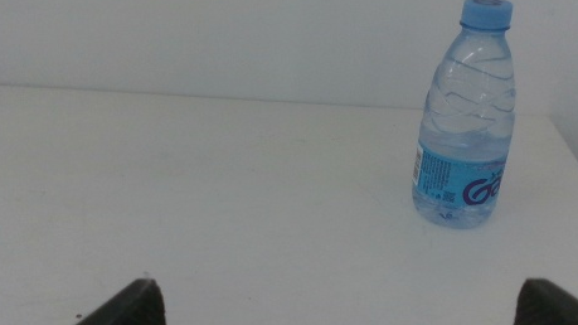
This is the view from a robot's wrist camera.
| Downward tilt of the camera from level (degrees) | 29° |
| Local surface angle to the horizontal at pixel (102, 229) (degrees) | 0° |
